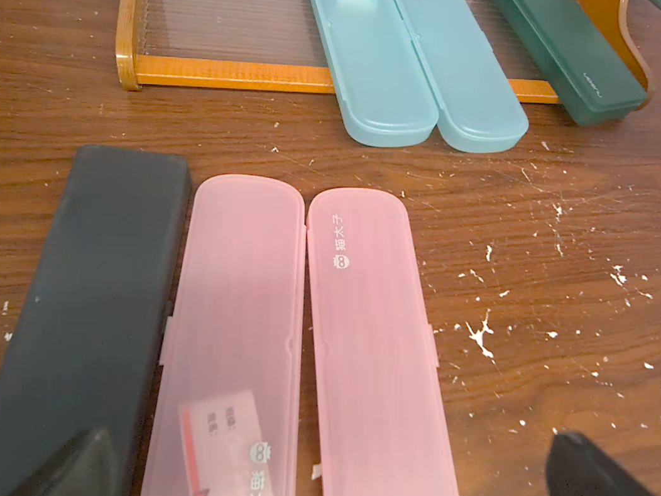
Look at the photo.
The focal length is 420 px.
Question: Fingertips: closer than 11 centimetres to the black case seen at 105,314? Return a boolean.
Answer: false

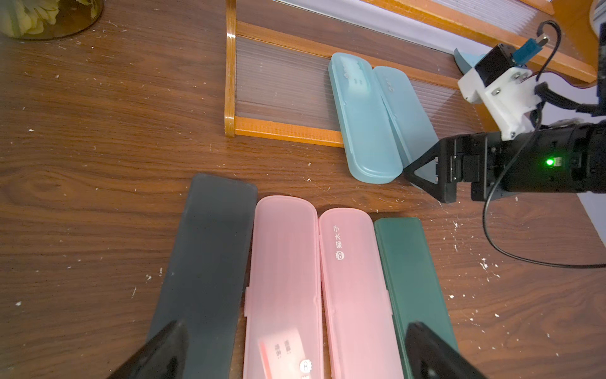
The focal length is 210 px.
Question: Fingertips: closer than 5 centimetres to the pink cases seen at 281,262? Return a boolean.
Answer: false

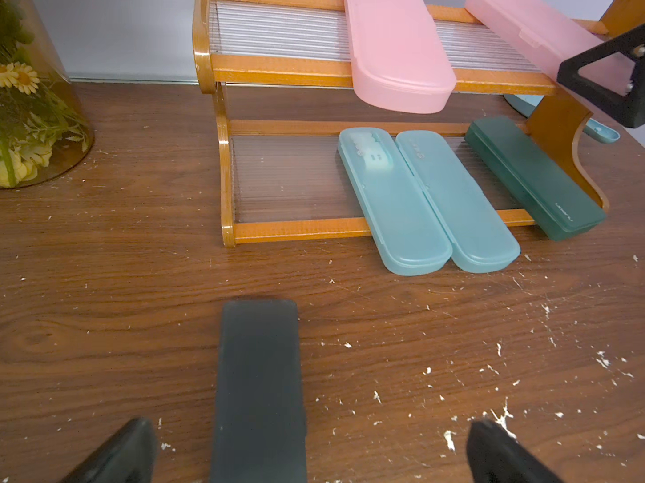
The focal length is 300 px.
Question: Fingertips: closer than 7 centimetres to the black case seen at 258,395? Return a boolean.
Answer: false

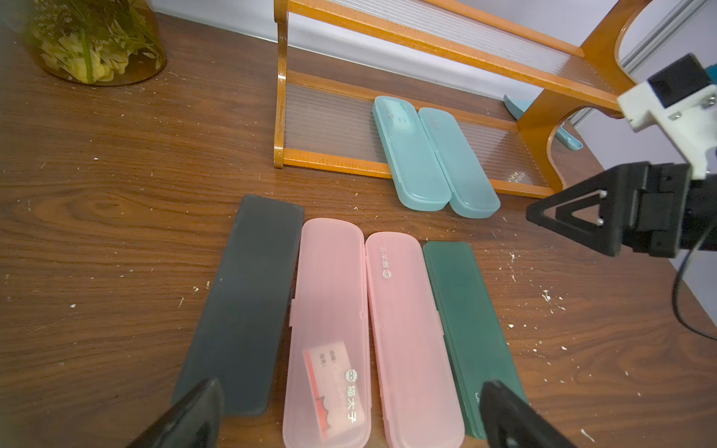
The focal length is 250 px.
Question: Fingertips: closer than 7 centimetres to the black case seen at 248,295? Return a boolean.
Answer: false

